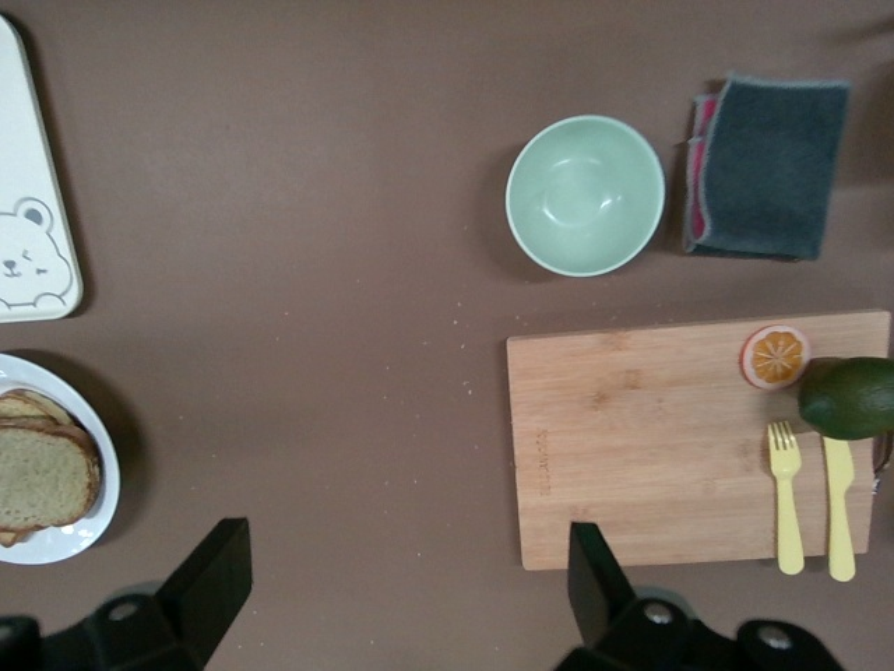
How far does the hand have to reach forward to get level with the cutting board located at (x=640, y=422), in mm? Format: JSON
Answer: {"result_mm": 322}
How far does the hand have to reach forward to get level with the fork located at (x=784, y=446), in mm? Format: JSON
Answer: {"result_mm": 307}
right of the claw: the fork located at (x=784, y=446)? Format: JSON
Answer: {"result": true}
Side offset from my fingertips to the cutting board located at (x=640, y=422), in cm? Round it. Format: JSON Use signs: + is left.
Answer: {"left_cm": -19}
